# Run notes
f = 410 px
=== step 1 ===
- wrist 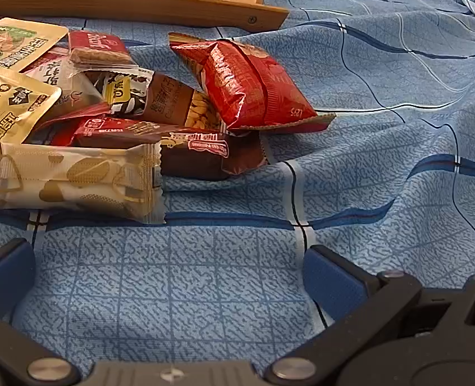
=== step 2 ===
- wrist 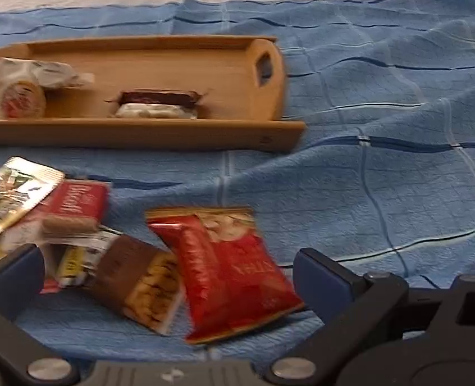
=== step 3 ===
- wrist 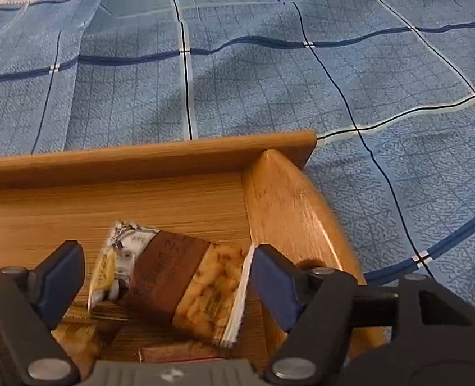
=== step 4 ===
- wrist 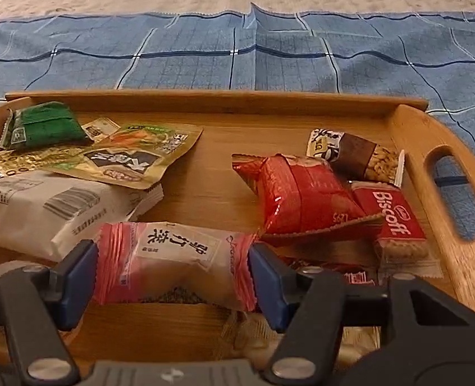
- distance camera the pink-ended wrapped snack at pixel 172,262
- 134 mm.
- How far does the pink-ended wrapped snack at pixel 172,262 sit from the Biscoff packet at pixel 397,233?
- 127 mm.
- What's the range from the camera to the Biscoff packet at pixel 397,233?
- 207 mm.
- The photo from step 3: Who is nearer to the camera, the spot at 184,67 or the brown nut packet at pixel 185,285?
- The brown nut packet at pixel 185,285.
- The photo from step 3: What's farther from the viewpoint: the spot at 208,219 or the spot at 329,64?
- The spot at 329,64.
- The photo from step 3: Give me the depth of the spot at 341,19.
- 348 mm.
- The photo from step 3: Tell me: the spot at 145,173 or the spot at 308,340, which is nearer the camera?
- The spot at 308,340.
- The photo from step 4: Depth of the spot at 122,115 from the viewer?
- 330 mm.
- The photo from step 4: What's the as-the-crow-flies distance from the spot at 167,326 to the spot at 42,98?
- 245 mm.
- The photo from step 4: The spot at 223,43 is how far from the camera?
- 437 mm.
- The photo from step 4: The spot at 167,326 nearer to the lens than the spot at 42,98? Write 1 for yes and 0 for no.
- 1
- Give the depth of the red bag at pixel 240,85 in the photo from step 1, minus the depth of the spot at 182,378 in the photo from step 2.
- 139 mm.
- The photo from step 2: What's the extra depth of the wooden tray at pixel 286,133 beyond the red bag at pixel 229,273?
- 137 mm.
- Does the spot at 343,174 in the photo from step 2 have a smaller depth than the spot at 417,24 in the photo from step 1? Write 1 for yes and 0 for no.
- 1
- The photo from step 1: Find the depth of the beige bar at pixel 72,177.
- 148 mm.
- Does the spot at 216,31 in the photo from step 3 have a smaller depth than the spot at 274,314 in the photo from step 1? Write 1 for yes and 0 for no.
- 0
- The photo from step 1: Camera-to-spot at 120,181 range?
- 155 mm.
